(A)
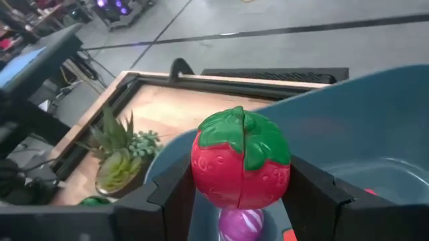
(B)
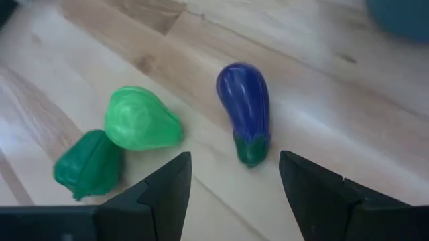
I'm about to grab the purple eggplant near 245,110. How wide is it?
27 mm
